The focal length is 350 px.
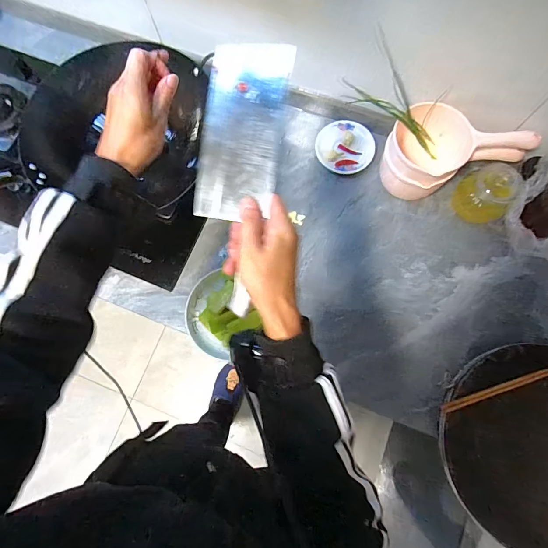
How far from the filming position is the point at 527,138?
614mm

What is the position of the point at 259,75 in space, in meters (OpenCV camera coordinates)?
(-0.015, -0.211, 0.370)

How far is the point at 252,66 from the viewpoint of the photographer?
369 mm

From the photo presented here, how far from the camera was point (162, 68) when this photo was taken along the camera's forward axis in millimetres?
411

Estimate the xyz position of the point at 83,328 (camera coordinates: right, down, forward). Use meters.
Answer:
(-0.195, 0.056, 0.355)

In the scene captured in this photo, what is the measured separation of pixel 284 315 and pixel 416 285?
455mm

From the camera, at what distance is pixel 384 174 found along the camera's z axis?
2.454 ft

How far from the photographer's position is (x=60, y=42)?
89.8 centimetres

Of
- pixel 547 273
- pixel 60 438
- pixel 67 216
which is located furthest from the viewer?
pixel 60 438

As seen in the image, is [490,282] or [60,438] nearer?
[490,282]

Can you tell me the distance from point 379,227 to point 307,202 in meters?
0.163

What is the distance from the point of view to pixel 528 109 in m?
0.584

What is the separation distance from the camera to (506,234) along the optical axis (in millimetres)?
675

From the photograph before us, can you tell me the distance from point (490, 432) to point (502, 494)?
0.116 meters

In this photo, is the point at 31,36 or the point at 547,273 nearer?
the point at 547,273

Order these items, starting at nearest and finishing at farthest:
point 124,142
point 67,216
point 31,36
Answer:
point 67,216 → point 124,142 → point 31,36

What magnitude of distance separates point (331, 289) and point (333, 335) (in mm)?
92

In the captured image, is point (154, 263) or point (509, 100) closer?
point (509, 100)

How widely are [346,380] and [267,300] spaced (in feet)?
1.376

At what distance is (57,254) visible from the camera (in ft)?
1.096

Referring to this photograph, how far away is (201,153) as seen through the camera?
0.393 m

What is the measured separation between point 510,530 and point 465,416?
0.695 ft

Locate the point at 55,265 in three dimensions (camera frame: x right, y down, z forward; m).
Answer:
(-0.210, -0.008, 0.334)
